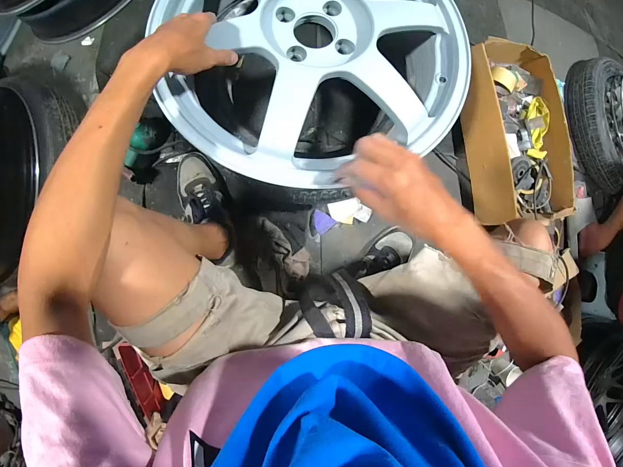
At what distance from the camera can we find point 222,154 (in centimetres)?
37.2

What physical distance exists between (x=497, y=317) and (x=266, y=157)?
0.337 meters

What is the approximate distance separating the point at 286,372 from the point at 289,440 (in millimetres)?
71

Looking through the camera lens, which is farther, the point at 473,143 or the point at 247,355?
the point at 473,143

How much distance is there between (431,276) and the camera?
46.1cm

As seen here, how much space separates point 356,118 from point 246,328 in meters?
0.581

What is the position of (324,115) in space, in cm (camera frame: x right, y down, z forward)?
(3.1, -27.9, 72.8)

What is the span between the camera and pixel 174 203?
721 millimetres

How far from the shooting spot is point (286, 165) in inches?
15.44

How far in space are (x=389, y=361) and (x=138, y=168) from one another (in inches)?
27.44

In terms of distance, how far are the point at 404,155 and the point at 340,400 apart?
0.248 metres

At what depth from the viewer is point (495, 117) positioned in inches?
25.47

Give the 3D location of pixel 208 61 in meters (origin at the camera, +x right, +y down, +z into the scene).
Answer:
(-0.113, -0.190, 0.306)

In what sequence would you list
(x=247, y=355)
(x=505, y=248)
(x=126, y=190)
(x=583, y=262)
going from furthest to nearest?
(x=583, y=262) → (x=126, y=190) → (x=505, y=248) → (x=247, y=355)

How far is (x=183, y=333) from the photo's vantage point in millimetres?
319

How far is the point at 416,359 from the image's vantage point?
1.136 ft

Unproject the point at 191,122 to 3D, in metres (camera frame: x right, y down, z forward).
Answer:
(-0.150, -0.140, 0.367)

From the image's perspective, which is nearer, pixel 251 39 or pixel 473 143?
pixel 251 39

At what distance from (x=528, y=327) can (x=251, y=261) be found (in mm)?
591

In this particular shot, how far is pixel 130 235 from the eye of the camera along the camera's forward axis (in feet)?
0.880

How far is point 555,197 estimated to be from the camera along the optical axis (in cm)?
71.4

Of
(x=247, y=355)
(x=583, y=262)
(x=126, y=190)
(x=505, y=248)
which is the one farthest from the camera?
(x=583, y=262)
